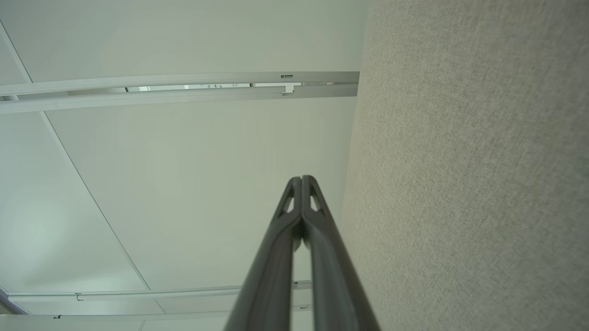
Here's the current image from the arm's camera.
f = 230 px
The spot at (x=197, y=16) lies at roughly 47.4 centimetres from the camera.
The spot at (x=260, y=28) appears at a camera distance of 48.8 centimetres.
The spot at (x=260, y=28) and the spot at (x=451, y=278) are 53.4 centimetres apart.
